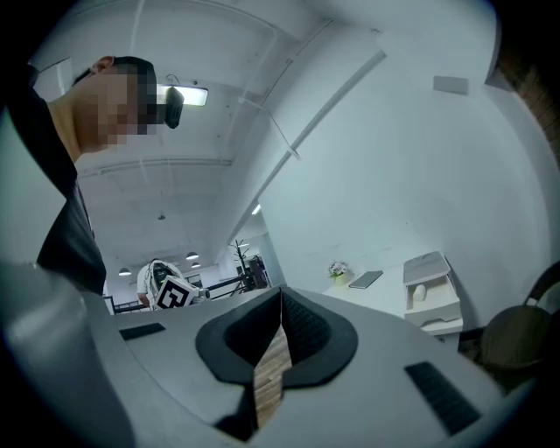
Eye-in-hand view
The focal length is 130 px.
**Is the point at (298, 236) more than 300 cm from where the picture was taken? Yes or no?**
no

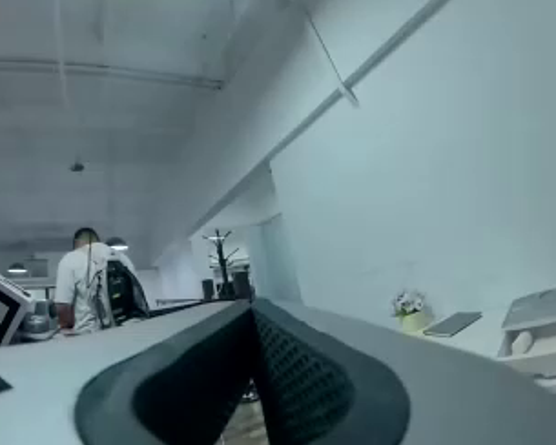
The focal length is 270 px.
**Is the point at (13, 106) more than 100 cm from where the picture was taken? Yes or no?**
yes

